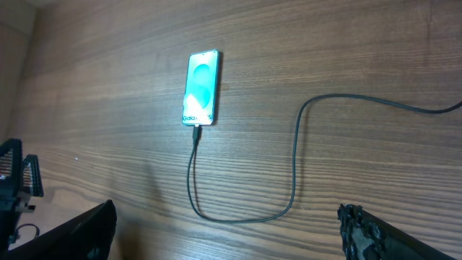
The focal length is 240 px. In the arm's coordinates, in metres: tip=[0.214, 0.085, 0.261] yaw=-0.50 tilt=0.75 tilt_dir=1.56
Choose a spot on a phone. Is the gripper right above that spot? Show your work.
Phone: pixel (204, 64)
Going straight down, the gripper lands at: (305, 191)
Gap right in the image ≈ -0.171 m
Gap up in the image ≈ 0.235 m
Image right, in the arm's axes = (cos(yaw), sin(yaw)) = (cos(-0.50), sin(-0.50)) = (0.878, -0.479)
Image up, in the arm's axes = (-sin(yaw), cos(yaw)) = (0.479, 0.878)
Move = gap right · image right + gap up · image up = -0.171 · (0.878, -0.479) + 0.235 · (0.479, 0.878) = (-0.038, 0.288) m
Target = tip + move = (0.214, 0.085) + (-0.038, 0.288) = (0.176, 0.373) m
Length of the move = √((-0.038)² + 0.288²) = 0.290 m
Lined up (within 0.02 m)? 0.290 ≥ 0.02, so no
